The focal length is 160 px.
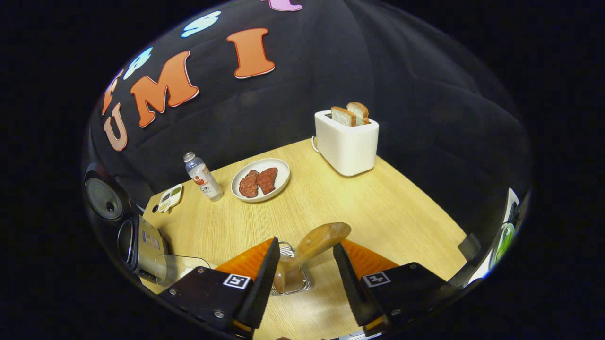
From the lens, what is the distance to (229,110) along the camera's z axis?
0.520m

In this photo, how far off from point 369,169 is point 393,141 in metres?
0.388

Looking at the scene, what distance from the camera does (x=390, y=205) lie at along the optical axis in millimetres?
321

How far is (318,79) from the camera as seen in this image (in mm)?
541

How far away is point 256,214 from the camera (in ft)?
1.246

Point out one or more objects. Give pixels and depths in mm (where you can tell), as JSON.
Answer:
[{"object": "wooden spoon", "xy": [326, 233]}, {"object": "cooker", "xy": [139, 243]}, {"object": "bottle", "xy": [201, 171], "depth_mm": 387}, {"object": "wire chopstick holder", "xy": [300, 285]}, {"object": "wooden table", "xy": [387, 212], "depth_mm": 306}, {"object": "white toaster", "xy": [347, 141], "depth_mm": 342}]

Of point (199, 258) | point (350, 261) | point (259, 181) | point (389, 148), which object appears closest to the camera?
point (350, 261)

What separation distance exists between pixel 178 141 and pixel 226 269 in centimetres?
71.5

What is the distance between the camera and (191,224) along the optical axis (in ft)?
1.234

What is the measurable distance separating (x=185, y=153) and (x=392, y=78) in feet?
3.525

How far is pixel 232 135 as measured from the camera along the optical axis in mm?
594

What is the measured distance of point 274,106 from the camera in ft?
1.879

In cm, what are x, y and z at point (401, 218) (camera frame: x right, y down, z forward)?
(23.0, 12.1, 28.1)

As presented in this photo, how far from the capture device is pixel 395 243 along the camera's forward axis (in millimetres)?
236

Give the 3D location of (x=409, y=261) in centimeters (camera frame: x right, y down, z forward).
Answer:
(21.2, 20.1, 19.1)

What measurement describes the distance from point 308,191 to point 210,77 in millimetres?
622

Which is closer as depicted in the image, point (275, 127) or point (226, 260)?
point (226, 260)

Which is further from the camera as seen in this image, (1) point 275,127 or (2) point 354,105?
(1) point 275,127
